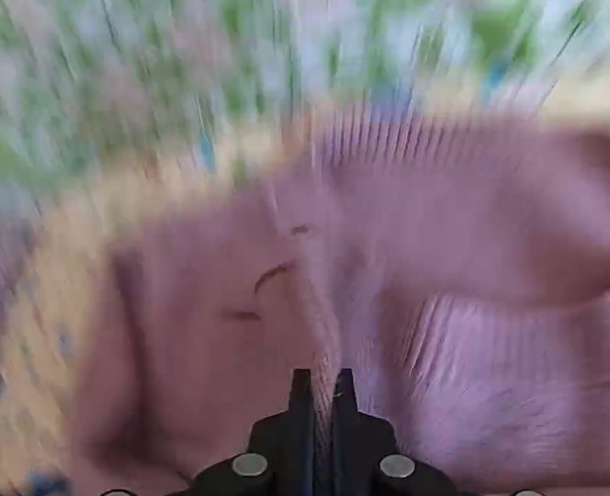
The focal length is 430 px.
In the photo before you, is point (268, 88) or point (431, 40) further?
point (268, 88)

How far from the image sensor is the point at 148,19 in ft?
0.75

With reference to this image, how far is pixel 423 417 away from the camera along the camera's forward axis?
0.465ft

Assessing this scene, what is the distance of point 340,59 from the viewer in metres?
0.23

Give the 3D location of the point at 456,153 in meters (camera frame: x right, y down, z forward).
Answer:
(0.065, -0.041, 0.175)

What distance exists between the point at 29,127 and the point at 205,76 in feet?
0.72

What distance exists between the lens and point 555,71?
0.17 m

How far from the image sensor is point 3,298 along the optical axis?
1.432 feet

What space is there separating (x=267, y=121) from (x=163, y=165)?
0.338ft

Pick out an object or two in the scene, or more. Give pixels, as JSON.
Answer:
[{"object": "sweater", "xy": [532, 355]}]

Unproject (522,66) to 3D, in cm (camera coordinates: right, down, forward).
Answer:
(10.7, -9.2, 18.2)

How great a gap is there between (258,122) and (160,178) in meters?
0.10

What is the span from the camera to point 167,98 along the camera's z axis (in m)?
0.30

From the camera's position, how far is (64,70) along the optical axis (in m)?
0.28

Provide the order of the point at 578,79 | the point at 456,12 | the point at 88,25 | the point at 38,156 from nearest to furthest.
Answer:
the point at 578,79 < the point at 456,12 < the point at 88,25 < the point at 38,156

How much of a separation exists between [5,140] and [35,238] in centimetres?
13.7

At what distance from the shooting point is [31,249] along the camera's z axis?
465 millimetres

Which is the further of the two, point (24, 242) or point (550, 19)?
point (24, 242)
